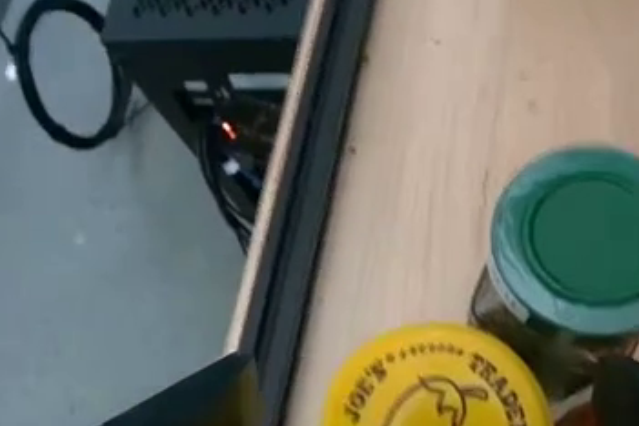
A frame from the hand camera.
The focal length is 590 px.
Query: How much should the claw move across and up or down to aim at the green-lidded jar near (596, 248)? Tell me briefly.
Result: Jog 37 mm right and 19 mm up.
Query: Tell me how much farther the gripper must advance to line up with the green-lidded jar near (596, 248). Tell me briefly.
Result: Something like 25 mm.
